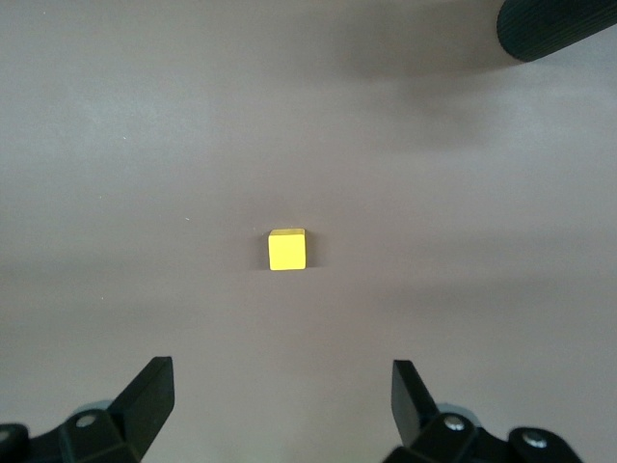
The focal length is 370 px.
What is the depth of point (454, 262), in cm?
57.1
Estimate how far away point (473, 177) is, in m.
0.546
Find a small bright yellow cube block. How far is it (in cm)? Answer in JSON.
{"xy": [285, 243], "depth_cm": 51.2}
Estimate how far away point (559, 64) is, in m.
0.517
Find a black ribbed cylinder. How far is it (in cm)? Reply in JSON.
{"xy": [534, 28], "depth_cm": 43.7}
